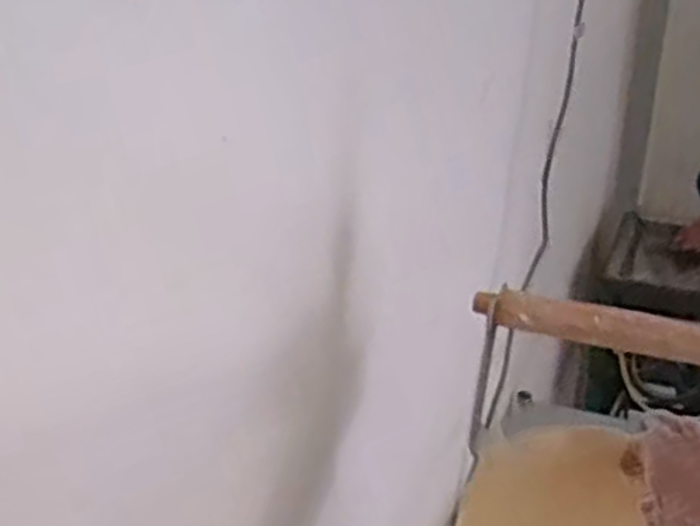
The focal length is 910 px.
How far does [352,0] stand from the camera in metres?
1.177

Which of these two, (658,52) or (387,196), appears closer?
(387,196)

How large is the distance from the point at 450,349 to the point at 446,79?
349mm

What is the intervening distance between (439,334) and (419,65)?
35.0 centimetres

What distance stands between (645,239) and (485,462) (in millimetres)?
1495

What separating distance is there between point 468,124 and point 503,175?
3.46 inches

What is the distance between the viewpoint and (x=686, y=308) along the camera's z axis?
187.1 centimetres

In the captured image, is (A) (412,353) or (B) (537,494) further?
(A) (412,353)

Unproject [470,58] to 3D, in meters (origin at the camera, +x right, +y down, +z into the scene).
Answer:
(0.154, -0.262, 1.175)

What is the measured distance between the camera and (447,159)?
117.3 centimetres

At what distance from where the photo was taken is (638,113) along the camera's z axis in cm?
266.2

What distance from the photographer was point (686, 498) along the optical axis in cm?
56.2

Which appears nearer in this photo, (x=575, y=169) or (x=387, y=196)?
(x=387, y=196)

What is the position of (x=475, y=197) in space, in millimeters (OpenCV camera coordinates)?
(162, -83, 1170)

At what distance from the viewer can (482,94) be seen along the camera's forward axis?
1.188 meters

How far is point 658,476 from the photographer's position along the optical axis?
58.5 cm

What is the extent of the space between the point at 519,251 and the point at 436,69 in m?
0.260

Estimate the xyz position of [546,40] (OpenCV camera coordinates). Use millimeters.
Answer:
(248, -281, 1158)

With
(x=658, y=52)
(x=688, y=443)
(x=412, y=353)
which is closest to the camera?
(x=688, y=443)

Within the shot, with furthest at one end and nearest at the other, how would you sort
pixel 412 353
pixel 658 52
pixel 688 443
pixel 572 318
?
pixel 658 52
pixel 412 353
pixel 572 318
pixel 688 443

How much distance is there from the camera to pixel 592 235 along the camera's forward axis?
2.043 meters

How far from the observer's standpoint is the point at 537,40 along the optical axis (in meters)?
1.160

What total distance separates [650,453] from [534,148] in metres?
0.654
